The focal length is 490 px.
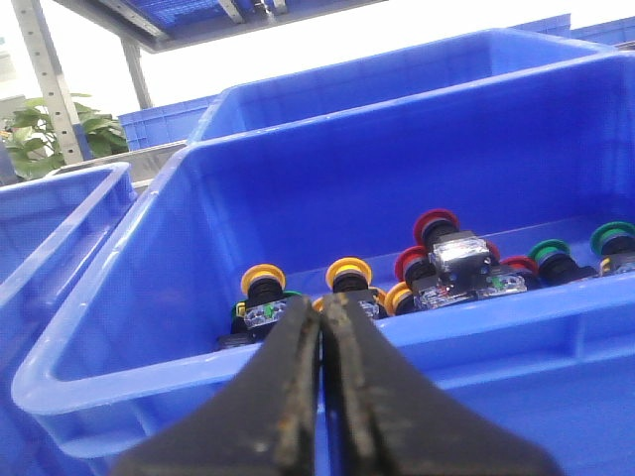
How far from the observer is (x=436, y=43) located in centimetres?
73.2

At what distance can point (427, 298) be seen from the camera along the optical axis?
35.5 centimetres

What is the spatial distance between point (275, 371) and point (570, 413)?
0.525 feet

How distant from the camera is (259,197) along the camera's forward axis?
473 mm

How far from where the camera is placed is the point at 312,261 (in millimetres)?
506

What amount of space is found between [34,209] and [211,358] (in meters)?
0.374

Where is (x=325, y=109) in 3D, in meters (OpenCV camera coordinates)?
(0.012, -0.168, 0.766)

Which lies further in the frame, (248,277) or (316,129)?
(316,129)

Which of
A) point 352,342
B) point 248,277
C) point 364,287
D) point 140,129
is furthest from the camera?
point 140,129

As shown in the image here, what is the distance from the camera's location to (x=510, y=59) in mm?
679

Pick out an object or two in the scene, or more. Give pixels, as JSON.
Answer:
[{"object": "blue crate", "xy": [148, 367]}]

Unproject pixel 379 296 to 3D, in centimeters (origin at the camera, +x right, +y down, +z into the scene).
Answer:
(5.1, 6.7, 40.8)

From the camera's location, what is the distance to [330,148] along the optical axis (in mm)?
456

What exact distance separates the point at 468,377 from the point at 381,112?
310 millimetres

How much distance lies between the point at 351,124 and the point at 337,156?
3.2 cm

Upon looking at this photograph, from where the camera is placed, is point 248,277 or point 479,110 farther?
point 479,110

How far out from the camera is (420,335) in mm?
167

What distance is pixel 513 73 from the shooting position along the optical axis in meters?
0.453
